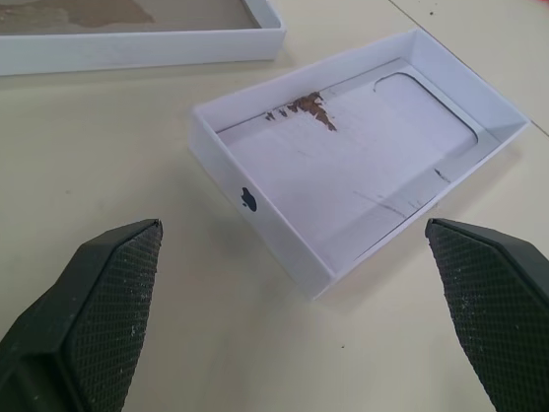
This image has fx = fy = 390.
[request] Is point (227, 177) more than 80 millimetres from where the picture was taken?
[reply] Yes.
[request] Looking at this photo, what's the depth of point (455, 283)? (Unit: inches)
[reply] ~3.6 inches.
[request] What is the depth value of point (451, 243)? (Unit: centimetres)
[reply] ~9.3 centimetres.
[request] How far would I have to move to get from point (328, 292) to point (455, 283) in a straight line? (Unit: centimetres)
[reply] ~8.9 centimetres.
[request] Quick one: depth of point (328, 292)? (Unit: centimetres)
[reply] ~17.6 centimetres.
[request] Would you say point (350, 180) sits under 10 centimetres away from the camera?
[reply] No.
